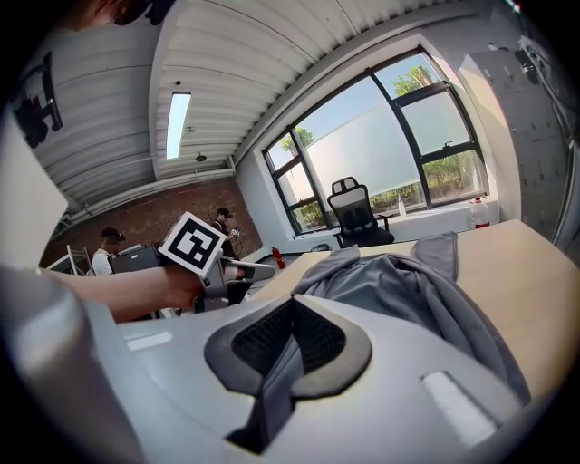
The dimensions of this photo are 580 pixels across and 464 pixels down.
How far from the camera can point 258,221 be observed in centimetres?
330.3

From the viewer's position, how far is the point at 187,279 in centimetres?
14.3

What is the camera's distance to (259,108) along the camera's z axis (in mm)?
1773

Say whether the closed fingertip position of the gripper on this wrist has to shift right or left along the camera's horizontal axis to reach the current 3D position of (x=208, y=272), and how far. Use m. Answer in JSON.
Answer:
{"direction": "left", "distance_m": 0.102}

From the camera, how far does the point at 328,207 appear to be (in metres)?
2.36

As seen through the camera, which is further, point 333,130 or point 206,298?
point 333,130

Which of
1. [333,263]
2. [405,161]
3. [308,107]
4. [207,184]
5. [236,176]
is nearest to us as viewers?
[333,263]

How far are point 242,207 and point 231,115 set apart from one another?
209.3 cm

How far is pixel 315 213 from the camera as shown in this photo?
2.59 metres

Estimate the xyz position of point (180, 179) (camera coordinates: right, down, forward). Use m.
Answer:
(-2.206, -0.927, 2.086)

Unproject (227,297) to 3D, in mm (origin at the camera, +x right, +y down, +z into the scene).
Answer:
(-105, 107, 183)

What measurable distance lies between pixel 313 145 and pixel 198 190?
257.0 cm

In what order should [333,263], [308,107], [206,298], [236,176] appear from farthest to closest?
[236,176] → [308,107] → [333,263] → [206,298]

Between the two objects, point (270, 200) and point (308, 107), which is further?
point (270, 200)

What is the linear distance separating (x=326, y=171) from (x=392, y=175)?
1.03 metres

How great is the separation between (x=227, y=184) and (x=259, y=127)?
162.4cm

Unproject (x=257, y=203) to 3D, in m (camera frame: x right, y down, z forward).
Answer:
(-0.874, -0.572, 3.072)

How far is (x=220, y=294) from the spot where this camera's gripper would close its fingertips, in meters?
0.12

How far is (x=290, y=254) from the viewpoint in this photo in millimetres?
2982

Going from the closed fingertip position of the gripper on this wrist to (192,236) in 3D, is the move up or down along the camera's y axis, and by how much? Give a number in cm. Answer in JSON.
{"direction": "up", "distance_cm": 4.3}

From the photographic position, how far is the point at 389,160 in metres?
1.53

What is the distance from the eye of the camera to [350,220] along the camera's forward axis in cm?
156.4

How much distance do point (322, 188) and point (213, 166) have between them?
2.65m

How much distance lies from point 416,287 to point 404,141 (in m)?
2.03

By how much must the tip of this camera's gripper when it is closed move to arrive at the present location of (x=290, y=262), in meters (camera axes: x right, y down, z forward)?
(-0.092, 0.633, 2.559)

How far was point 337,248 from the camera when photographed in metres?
2.17

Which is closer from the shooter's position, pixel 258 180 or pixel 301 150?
pixel 301 150
